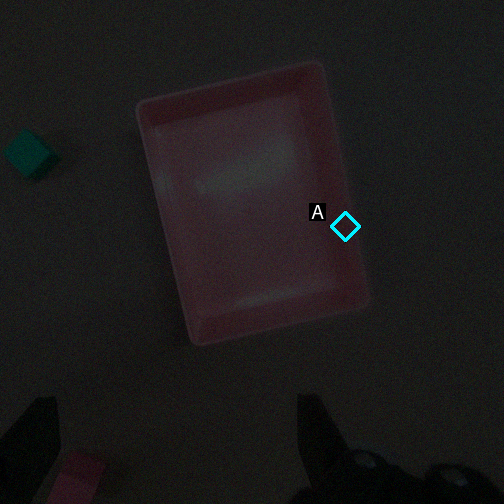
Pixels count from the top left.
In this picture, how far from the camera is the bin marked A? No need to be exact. 22 inches
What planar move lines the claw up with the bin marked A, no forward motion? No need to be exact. Right: 8 inches and up: 2 inches
